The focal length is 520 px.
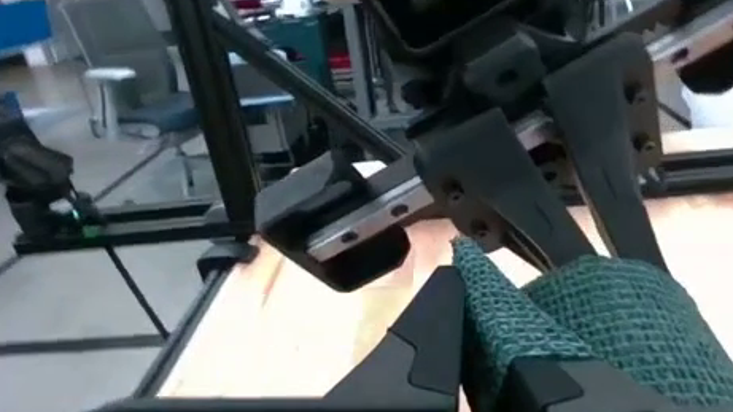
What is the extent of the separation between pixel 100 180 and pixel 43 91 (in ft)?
3.842

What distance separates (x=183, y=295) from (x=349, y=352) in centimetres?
169.4

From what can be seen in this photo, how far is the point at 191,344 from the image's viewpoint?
421 millimetres

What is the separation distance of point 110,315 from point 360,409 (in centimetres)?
214.2

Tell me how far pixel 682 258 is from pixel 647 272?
37.5 centimetres

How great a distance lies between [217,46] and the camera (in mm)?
484

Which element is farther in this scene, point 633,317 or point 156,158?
point 156,158

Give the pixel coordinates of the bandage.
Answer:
(603, 330)

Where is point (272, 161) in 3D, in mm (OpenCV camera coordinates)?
(-425, -206, 2433)

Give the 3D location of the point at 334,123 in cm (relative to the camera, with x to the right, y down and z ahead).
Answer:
(-3.0, -8.1, 50.9)

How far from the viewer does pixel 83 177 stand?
312.4 centimetres

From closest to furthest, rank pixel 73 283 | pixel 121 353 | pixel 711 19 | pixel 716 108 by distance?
1. pixel 711 19
2. pixel 716 108
3. pixel 121 353
4. pixel 73 283

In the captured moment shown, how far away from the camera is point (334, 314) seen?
424mm

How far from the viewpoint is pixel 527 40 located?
0.141 m

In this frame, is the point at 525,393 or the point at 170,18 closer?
the point at 525,393

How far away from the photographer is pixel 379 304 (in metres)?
0.424

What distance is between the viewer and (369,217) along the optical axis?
0.571ft

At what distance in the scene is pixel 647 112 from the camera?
0.138m
